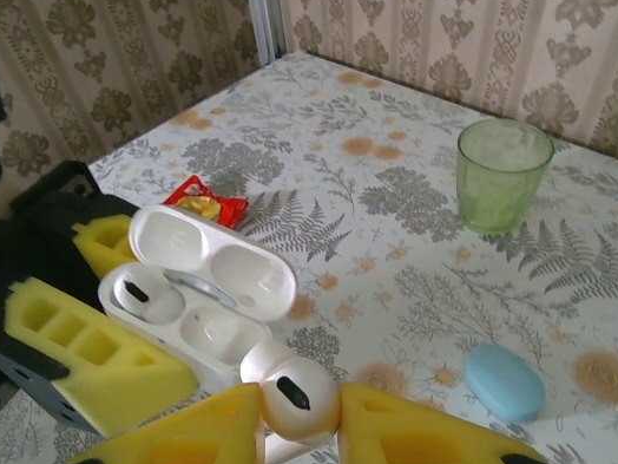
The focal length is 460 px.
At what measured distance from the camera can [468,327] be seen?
40.3 cm

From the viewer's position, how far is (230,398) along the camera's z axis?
8.3 cm

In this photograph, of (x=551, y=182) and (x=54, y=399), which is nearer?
(x=54, y=399)

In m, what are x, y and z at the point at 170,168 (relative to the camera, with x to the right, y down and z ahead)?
(-0.186, -0.086, 0.613)

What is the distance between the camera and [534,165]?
1.408 ft

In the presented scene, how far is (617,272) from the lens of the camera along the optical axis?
1.397 feet

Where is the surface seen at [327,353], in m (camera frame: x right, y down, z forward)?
(0.016, 0.105, 0.400)

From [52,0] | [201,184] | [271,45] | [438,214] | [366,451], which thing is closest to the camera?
[366,451]

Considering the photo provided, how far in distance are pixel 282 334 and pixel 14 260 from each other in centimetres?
27.9

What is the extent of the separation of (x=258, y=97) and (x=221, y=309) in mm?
623

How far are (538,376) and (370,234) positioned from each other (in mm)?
209

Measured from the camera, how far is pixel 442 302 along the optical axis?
42.3 centimetres

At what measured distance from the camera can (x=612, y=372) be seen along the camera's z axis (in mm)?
363

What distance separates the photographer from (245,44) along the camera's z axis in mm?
836

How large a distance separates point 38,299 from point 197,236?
0.055 metres

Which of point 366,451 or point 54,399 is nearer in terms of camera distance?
point 366,451

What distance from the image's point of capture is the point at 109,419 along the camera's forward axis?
0.143 metres

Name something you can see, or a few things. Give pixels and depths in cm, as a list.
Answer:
- empty socket [217, 334]: 14.2 cm
- open case [179, 324]: 14.0 cm
